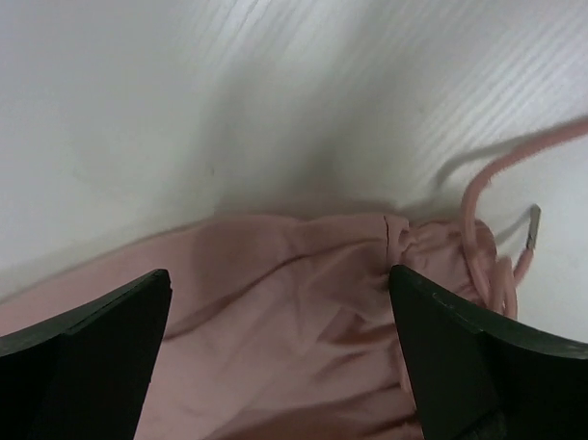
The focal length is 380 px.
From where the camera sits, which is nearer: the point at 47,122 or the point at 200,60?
the point at 200,60

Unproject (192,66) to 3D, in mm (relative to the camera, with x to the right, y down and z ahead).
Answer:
(-40, -60, 149)

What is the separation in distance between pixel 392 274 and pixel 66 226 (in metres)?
0.17

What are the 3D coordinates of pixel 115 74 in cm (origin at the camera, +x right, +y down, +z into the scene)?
(-7.3, -5.9, 15.4)

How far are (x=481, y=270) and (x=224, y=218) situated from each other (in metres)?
0.12

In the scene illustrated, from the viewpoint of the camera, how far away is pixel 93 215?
7.53 inches

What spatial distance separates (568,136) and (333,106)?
89mm

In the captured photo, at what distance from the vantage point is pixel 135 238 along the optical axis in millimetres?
195

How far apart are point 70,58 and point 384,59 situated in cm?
12.4

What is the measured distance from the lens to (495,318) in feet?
0.30

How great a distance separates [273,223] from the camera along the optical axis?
17.1 centimetres

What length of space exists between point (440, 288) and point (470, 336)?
0.04 meters

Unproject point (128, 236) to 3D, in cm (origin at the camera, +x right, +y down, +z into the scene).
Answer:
(-8.5, 0.8, 19.5)

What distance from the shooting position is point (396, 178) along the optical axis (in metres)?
0.16

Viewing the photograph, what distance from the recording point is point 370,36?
0.444ft

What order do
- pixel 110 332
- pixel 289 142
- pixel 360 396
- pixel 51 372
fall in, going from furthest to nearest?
pixel 360 396 > pixel 289 142 > pixel 110 332 > pixel 51 372

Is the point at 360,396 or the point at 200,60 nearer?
the point at 200,60

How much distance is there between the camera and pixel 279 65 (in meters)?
0.14

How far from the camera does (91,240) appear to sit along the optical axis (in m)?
0.20

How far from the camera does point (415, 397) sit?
0.12m

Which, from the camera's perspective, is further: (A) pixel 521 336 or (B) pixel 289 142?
(B) pixel 289 142

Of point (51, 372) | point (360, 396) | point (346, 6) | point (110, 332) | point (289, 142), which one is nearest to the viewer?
point (51, 372)

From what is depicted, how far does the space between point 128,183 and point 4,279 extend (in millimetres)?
119
